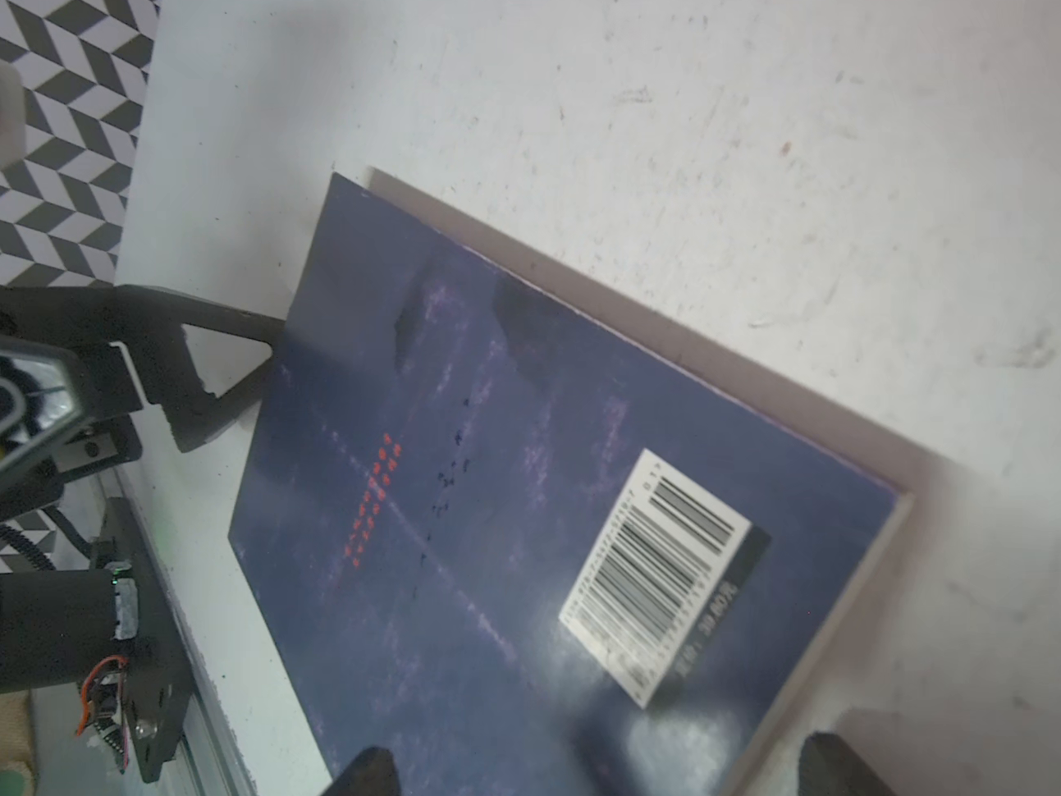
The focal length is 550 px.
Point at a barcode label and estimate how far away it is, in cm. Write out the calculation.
Position in the image: (660, 574)
Endpoints: (598, 660), (698, 486)
Size in the image = √((698 − 598)² + (660 − 486)²) = 201 px
Physical size ≈ 3.8 cm
Depth = focal length × physical size ÷ size in the image = 550 × 3.8 ÷ 201 = 10.4 cm
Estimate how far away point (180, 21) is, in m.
0.39
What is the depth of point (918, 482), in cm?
8.8
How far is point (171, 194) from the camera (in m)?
0.37
